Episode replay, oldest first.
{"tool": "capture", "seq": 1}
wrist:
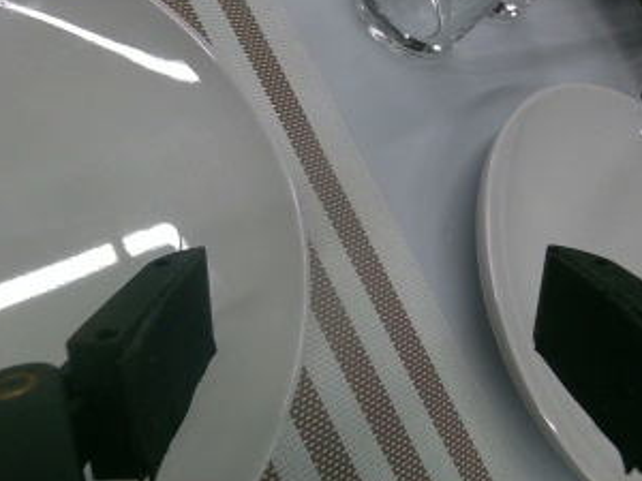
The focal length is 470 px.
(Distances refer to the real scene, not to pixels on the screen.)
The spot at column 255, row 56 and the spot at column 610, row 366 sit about 158 mm from each other.
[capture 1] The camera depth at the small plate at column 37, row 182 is 133 mm.
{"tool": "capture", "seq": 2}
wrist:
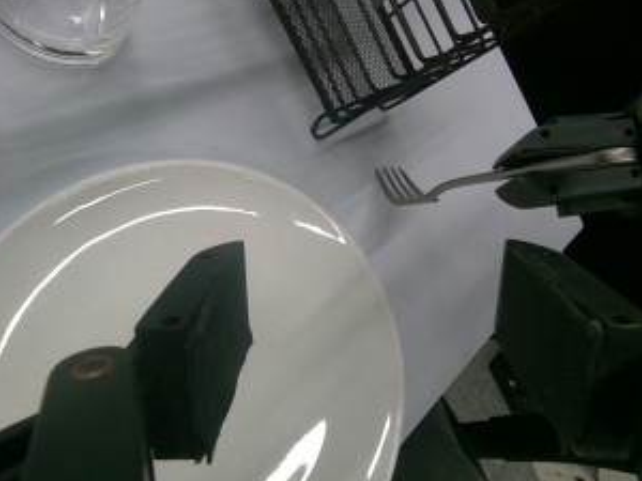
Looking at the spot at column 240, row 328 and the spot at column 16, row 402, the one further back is the spot at column 16, row 402.
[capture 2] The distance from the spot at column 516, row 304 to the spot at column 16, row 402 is 170 mm.
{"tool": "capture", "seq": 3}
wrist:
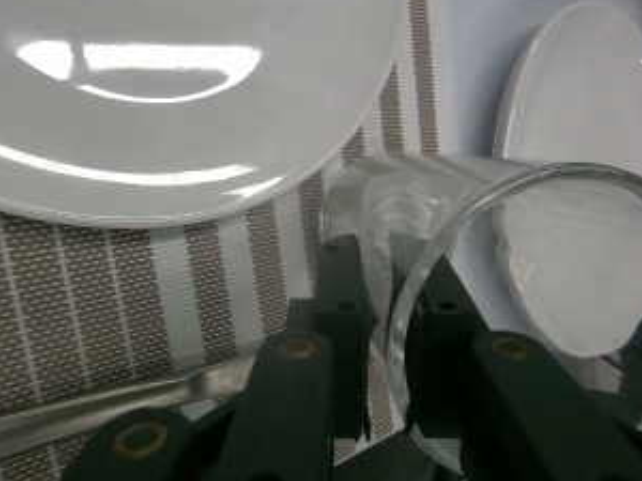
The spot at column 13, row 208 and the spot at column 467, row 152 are 194 mm apart.
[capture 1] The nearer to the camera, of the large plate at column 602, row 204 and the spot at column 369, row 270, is the spot at column 369, row 270.
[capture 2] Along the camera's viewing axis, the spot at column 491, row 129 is 391 mm out.
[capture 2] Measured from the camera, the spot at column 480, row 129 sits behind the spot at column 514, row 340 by 292 mm.
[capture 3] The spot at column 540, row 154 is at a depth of 257 mm.
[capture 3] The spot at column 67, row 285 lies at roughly 134 mm from the camera.
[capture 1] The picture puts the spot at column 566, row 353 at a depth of 84 mm.
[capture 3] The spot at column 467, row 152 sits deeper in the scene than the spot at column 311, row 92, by 66 mm.
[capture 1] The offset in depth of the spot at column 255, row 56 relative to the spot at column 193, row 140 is 30 mm.
